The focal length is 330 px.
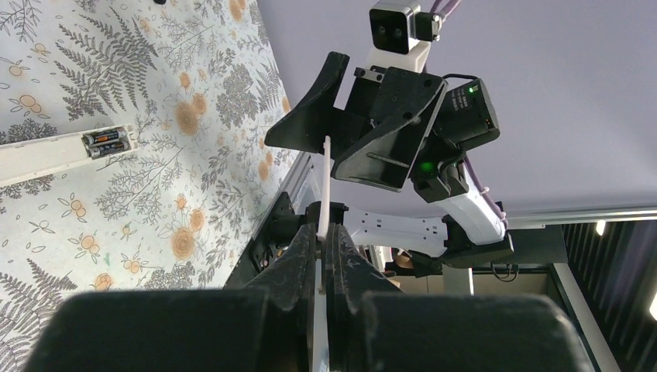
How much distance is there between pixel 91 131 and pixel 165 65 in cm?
16.7

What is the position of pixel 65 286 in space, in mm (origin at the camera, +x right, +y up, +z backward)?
(-236, -86, -294)

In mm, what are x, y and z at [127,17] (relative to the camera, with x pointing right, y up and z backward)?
(-236, 200, -383)

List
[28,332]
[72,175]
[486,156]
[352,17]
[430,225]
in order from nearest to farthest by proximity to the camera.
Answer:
1. [28,332]
2. [72,175]
3. [430,225]
4. [352,17]
5. [486,156]

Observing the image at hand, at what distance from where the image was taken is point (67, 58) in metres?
0.315

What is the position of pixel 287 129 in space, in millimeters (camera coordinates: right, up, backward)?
(-38, 54, -296)

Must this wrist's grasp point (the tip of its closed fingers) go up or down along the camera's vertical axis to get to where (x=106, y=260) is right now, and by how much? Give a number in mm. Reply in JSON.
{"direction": "down", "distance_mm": 52}

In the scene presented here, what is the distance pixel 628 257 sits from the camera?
287.3 centimetres

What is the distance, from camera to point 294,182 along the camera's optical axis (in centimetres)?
80.9

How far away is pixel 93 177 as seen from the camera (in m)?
0.328

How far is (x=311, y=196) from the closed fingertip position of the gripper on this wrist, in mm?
756

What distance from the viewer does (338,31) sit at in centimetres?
73.2

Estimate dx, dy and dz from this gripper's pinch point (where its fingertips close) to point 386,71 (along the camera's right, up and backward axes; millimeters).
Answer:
(54, 126, -155)

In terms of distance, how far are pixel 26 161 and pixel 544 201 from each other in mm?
1003

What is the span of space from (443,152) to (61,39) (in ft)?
1.337

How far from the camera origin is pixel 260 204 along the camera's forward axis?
642mm

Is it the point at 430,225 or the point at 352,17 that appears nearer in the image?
the point at 430,225

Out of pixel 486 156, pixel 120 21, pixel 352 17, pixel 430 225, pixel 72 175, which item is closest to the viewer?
pixel 72 175

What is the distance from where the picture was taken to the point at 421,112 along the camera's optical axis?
0.269m

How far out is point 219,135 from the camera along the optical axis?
0.538m

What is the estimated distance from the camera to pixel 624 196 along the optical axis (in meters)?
0.810

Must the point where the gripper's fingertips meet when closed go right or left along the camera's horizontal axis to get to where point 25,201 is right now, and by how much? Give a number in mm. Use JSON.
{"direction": "left", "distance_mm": 248}

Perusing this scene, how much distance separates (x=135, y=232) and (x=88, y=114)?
5.19 inches

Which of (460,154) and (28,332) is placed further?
(460,154)

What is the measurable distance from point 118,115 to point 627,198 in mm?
1068

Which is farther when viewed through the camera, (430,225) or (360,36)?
(360,36)

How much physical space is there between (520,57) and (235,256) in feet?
2.268
